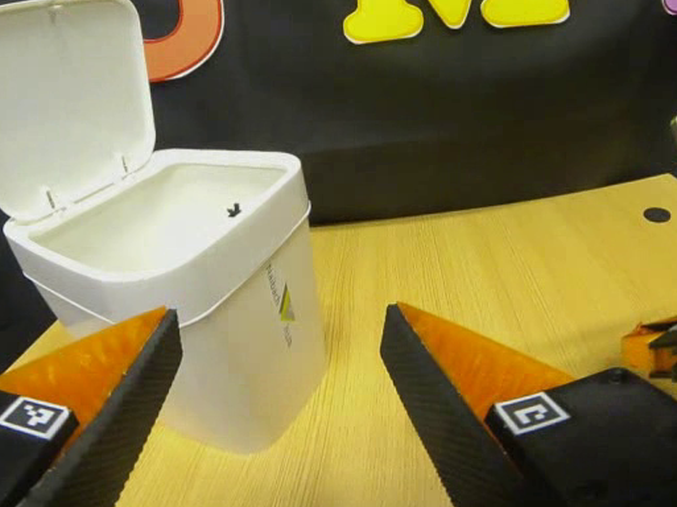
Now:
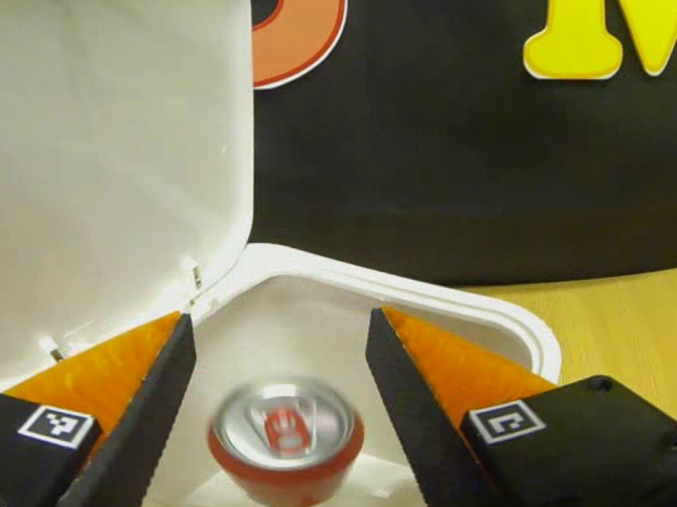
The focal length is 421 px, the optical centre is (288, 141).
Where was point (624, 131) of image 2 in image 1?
[442, 73]
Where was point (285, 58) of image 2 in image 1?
[186, 56]
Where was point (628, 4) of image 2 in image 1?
out of view
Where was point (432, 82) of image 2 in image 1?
[285, 58]
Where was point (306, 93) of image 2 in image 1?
[206, 76]
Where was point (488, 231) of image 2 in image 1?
[355, 162]
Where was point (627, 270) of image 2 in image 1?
[503, 192]
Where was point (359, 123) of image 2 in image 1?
[242, 92]
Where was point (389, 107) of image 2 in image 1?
[260, 78]
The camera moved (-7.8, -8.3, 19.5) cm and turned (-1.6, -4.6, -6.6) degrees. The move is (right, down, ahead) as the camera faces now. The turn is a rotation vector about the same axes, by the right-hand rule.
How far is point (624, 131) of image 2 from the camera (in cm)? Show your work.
Match in image 1: (442, 73)
Lens distortion: too large to triangulate
Depth by eye ≈ 33.8 cm
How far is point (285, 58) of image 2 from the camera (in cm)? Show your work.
Match in image 1: (186, 56)
Lens distortion: too large to triangulate
Depth by eye ≈ 40.8 cm
